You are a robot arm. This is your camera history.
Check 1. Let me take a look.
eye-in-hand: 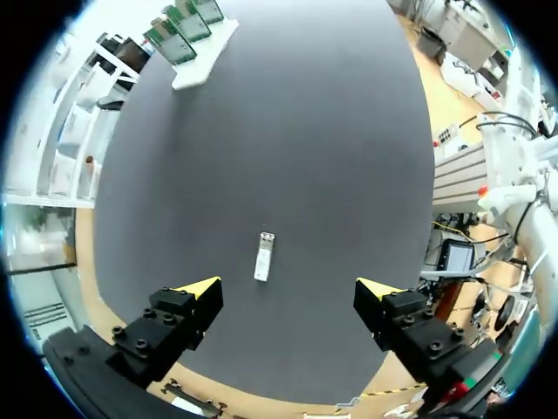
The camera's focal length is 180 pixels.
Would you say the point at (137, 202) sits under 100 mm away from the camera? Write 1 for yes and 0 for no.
0
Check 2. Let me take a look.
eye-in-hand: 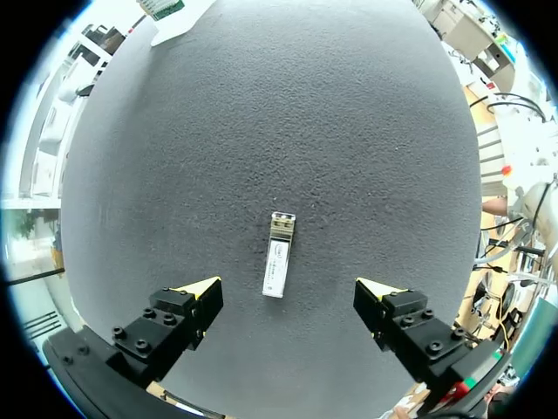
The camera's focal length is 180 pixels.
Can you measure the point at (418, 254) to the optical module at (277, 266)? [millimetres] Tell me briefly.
Roughly 107 mm.
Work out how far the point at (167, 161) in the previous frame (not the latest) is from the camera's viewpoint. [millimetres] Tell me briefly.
Roughly 234 mm.
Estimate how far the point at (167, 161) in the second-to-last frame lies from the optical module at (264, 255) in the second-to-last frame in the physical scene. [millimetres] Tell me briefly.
Estimated: 210 mm.
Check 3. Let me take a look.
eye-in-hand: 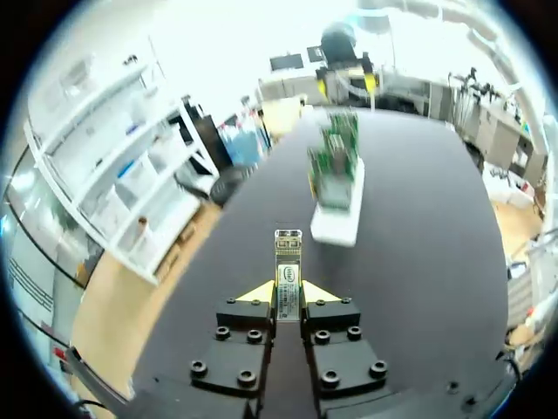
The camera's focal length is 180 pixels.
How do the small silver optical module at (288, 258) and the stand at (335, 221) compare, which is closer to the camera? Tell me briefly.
The small silver optical module is the nearer one.
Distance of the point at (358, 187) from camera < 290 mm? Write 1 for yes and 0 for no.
0
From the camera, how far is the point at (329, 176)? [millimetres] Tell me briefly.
Approximately 259 mm.
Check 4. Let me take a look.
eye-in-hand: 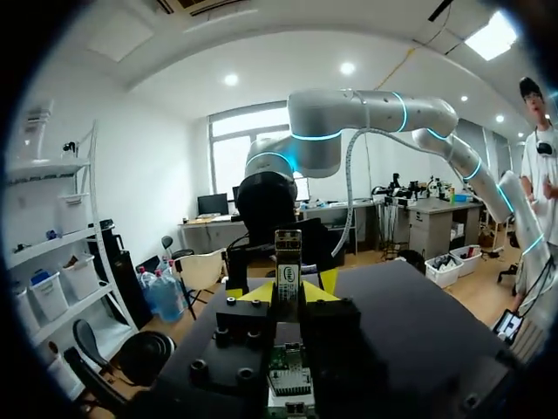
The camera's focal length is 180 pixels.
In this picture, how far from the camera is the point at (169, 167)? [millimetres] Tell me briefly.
That's 2343 mm.
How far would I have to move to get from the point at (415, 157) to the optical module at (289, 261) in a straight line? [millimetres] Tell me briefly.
About 3404 mm apart.
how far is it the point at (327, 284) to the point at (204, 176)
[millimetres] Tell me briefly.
~3424 mm
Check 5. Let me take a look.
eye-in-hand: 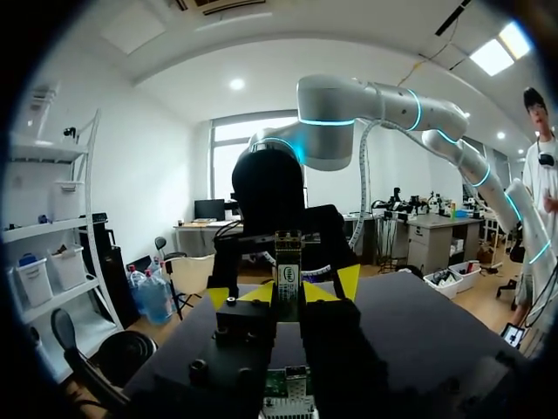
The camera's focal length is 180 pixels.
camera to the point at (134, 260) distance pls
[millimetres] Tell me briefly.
Maybe 1546 mm.
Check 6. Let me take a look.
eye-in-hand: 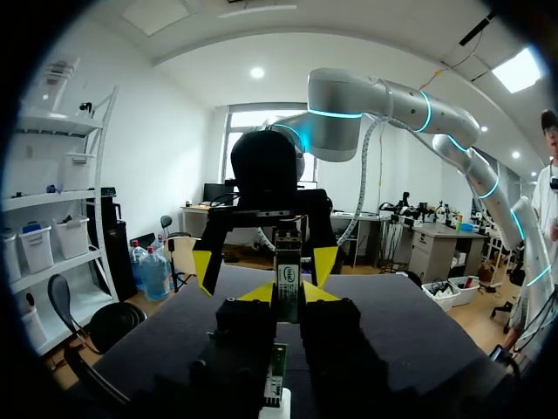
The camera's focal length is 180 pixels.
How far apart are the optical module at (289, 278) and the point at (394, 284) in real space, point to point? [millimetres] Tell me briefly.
About 530 mm.
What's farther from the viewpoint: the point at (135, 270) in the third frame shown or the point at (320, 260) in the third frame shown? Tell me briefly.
I'd go with the point at (135, 270) in the third frame shown.
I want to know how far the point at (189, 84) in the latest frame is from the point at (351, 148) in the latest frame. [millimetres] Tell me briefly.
approx 2938 mm
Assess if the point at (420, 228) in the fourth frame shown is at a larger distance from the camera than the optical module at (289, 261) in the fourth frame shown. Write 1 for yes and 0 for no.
1
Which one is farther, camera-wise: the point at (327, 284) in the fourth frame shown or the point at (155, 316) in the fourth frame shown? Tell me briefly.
The point at (155, 316) in the fourth frame shown is the farther one.
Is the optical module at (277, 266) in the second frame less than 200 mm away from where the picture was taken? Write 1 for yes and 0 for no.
1
